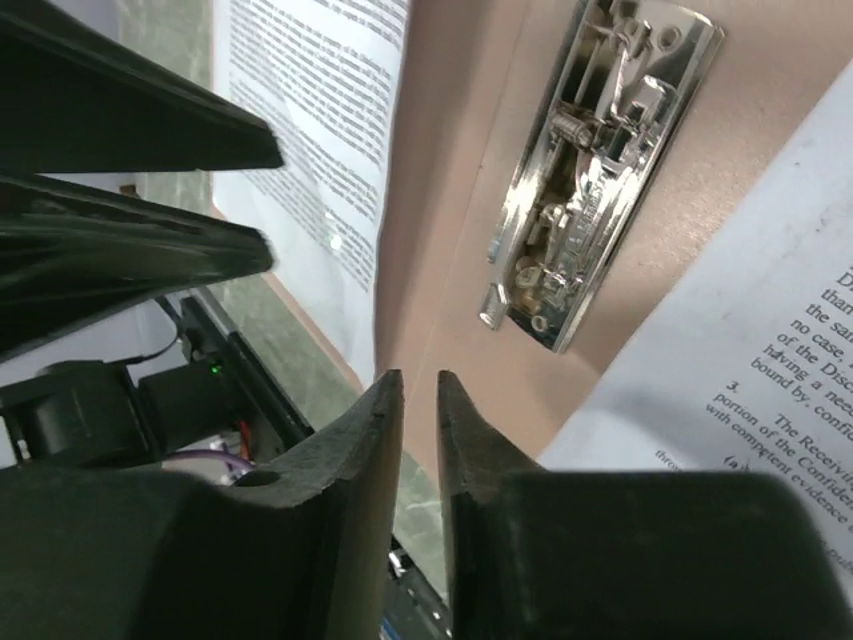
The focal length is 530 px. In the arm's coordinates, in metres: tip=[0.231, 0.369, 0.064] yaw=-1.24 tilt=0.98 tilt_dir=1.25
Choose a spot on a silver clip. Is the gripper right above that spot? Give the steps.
Silver clip: pixel (635, 59)
Where the gripper would land: (529, 341)
Error right in the image: about 0.028 m
Error up in the image: about 0.084 m
Image right, in the arm's axes = (cos(yaw), sin(yaw)) = (cos(-1.24), sin(-1.24)) = (0.325, -0.946)
Image up, in the arm's axes = (-sin(yaw), cos(yaw)) = (0.946, 0.325)
Move = error right * image right + error up * image up = 0.028 * (0.325, -0.946) + 0.084 * (0.946, 0.325) = (0.089, 0.001) m
New position = tip + move = (0.231, 0.369) + (0.089, 0.001) = (0.320, 0.370) m
Length of the move = sqrt(0.089^2 + 0.001^2) = 0.089 m
Lined up (within 0.02 m)? 0.089 >= 0.02, so no
